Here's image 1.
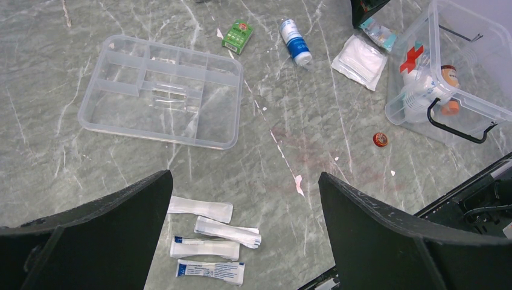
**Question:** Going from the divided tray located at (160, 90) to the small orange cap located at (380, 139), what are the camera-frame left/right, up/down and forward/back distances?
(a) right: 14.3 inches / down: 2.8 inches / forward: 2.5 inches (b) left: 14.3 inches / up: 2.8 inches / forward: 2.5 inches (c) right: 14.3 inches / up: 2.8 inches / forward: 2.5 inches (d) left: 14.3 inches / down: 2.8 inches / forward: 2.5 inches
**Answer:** (a) right: 14.3 inches / down: 2.8 inches / forward: 2.5 inches

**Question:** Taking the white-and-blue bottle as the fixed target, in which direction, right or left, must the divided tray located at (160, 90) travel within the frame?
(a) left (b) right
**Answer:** (b) right

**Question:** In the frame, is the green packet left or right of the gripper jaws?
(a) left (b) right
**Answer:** (a) left

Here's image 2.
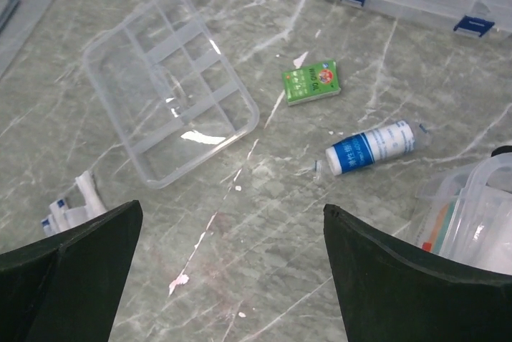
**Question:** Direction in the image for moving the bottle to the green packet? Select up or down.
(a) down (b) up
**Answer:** (b) up

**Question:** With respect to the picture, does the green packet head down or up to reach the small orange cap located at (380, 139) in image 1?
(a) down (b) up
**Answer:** (a) down

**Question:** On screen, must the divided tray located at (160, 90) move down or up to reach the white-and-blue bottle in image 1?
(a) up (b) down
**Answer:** (a) up

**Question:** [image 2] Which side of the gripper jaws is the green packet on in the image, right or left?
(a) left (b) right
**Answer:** (b) right

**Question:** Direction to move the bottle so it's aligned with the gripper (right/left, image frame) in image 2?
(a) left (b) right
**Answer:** (a) left

